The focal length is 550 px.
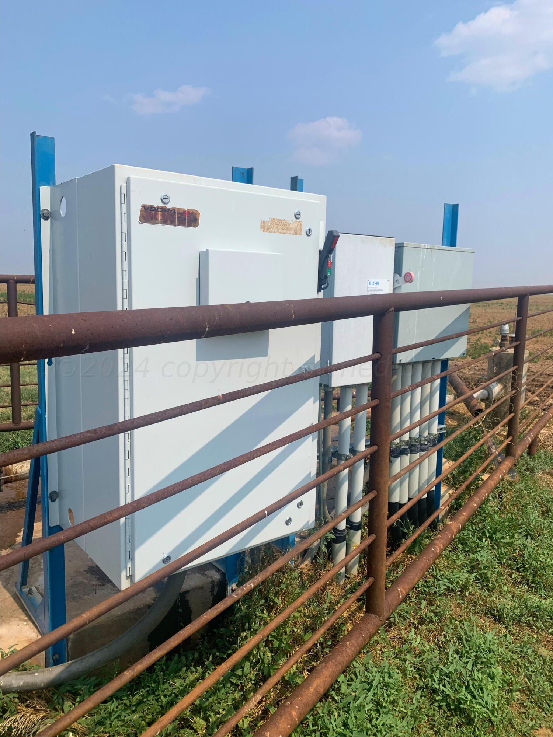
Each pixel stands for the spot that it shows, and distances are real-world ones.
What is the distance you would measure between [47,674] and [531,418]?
3552 mm

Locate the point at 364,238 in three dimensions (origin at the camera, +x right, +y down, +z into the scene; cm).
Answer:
(43, -63, 266)

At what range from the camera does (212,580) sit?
2.75 meters

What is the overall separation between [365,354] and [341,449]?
0.51m

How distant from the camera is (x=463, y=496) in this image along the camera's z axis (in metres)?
3.62

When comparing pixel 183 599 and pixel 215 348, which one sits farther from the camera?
pixel 183 599

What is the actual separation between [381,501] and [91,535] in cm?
112

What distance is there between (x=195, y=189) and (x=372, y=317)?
1.26m

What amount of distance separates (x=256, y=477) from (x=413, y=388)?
0.69 m

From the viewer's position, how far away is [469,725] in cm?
193

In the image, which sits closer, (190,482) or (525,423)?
(190,482)

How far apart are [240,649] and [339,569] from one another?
0.48 metres

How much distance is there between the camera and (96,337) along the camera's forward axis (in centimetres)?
87

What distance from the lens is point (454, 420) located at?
638cm

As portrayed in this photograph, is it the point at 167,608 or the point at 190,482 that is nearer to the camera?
the point at 190,482

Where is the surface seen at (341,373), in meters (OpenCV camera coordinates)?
(0.32, 0.03, 2.66)

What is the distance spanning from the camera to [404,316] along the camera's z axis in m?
3.04

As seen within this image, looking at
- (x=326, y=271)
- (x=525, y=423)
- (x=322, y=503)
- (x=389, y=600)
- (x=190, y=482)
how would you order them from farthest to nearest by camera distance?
1. (x=525, y=423)
2. (x=322, y=503)
3. (x=326, y=271)
4. (x=389, y=600)
5. (x=190, y=482)

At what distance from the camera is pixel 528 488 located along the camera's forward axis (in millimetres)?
3680

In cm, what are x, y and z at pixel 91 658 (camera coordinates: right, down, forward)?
(-72, 114, 213)

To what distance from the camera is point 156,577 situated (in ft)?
3.66

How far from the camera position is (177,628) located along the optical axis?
2596mm

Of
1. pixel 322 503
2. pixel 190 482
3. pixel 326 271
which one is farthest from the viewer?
pixel 322 503
